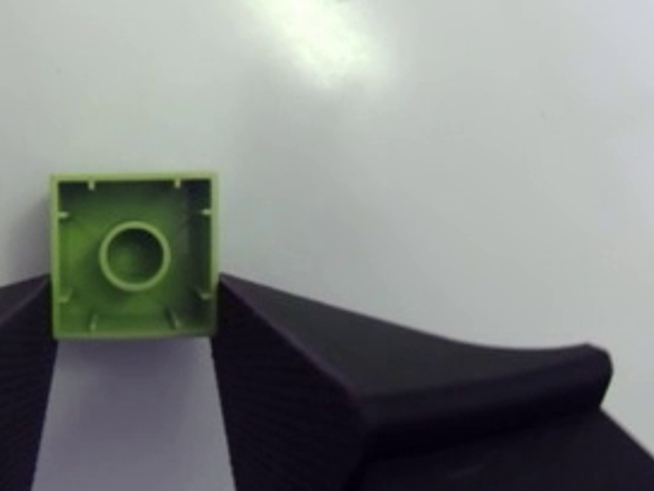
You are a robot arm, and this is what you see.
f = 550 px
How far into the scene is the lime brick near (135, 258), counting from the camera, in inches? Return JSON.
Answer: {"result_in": 3.9}
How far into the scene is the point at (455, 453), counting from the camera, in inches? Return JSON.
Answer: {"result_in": 1.9}
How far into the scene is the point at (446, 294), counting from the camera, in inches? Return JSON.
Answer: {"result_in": 6.2}
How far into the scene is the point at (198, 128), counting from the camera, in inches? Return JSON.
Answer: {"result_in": 4.8}
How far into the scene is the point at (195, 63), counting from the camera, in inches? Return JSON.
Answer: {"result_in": 4.8}
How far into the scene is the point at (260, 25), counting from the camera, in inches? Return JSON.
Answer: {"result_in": 5.0}
